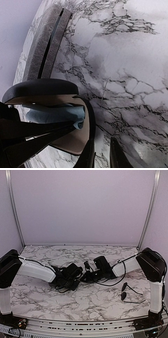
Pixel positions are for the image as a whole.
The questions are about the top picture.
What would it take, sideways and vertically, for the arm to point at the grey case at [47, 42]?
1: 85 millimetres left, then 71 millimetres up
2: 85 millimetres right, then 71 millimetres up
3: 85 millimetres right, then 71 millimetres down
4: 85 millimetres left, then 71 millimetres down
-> 1
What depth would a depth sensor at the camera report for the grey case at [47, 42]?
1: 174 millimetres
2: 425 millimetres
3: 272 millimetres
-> 1
